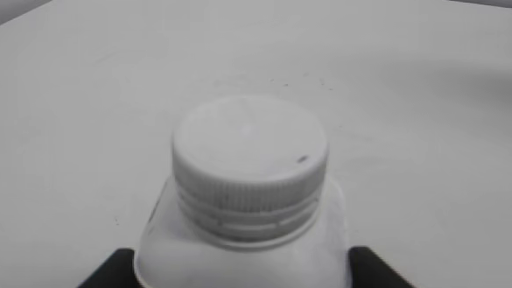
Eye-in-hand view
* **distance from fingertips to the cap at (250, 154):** 4 cm
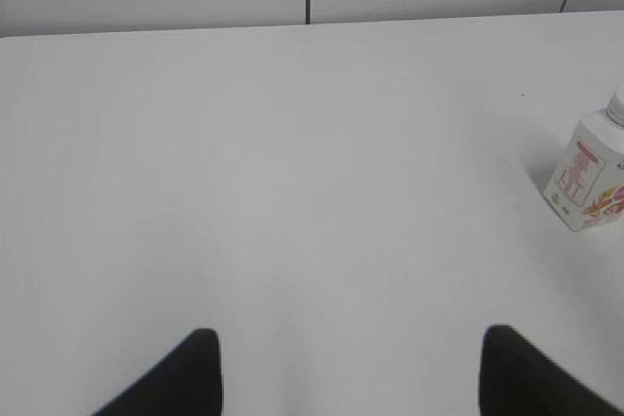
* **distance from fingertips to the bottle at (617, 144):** 38 cm
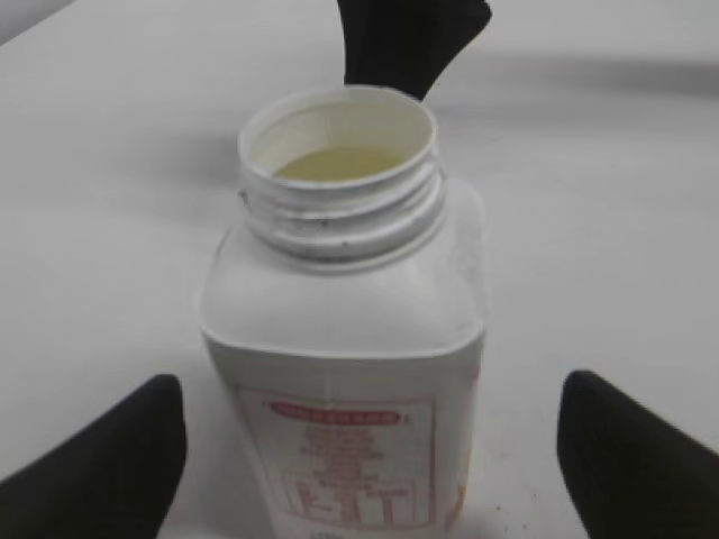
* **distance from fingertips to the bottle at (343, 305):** 4 cm
